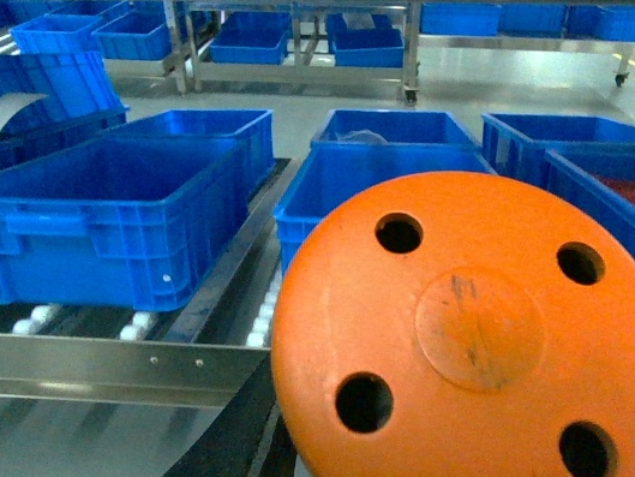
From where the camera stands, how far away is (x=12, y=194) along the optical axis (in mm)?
775

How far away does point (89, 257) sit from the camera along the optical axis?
0.663 metres

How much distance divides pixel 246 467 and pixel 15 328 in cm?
71.1

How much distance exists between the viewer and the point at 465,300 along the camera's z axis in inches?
3.11

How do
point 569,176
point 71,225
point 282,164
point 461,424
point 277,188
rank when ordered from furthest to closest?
1. point 282,164
2. point 277,188
3. point 569,176
4. point 71,225
5. point 461,424

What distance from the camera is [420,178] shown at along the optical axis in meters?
0.085

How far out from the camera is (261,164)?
1.256m

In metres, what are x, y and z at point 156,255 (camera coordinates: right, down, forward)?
(-0.211, 0.022, 0.651)

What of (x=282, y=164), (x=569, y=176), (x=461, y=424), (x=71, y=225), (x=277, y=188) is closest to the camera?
(x=461, y=424)

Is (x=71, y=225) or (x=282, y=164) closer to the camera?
(x=71, y=225)

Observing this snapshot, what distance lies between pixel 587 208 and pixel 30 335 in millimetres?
795

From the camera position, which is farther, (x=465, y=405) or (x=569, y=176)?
(x=569, y=176)

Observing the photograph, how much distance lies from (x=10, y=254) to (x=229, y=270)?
0.957 feet

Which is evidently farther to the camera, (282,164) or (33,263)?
(282,164)

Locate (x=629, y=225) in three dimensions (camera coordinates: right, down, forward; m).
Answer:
(0.408, -0.017, 0.602)

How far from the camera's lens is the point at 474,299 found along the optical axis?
0.079 m

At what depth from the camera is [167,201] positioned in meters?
0.627

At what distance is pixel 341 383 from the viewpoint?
3.03 inches

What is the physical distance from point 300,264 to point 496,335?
0.035 m

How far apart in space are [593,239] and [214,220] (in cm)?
76.5

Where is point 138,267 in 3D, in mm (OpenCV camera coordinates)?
(-237, 39, 660)

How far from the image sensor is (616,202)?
24.98 inches
